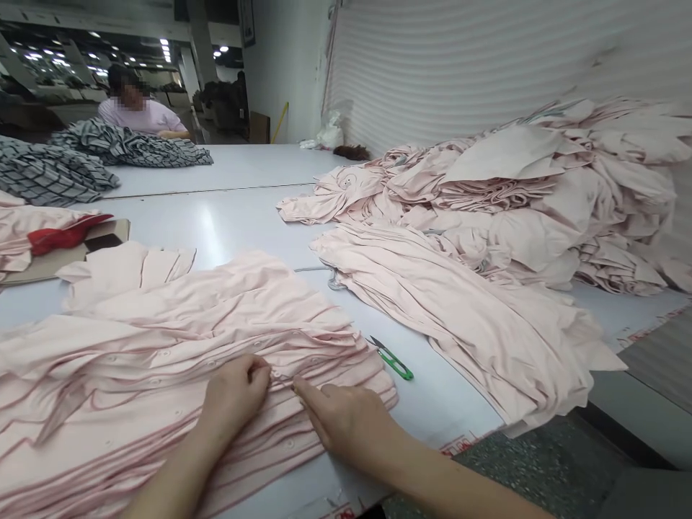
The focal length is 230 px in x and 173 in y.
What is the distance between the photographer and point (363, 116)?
65.50 inches

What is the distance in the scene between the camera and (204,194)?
1696 mm

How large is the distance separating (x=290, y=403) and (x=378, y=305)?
0.943 ft

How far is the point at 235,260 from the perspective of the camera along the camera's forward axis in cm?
54.1

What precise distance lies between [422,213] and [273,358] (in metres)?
0.725

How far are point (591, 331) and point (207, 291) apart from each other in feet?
2.676

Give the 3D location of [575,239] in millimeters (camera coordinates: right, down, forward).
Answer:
(524, -64, 639)

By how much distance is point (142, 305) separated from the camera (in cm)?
32.6

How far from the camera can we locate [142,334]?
28.4 centimetres

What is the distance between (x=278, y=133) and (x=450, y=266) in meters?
2.867

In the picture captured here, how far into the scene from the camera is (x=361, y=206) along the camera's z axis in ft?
2.843

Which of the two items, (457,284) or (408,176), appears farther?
(408,176)

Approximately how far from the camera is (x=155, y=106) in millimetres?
1371

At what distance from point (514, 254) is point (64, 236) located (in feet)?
3.877

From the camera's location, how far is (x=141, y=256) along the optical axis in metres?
0.478

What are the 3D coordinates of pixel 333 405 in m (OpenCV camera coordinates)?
(-0.015, 0.212, 0.252)

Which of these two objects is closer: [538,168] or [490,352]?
[490,352]

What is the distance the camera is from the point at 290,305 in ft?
1.472

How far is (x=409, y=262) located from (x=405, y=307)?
0.137 metres

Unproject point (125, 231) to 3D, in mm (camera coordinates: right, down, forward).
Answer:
(-694, -118, 591)

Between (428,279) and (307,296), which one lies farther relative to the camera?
(428,279)
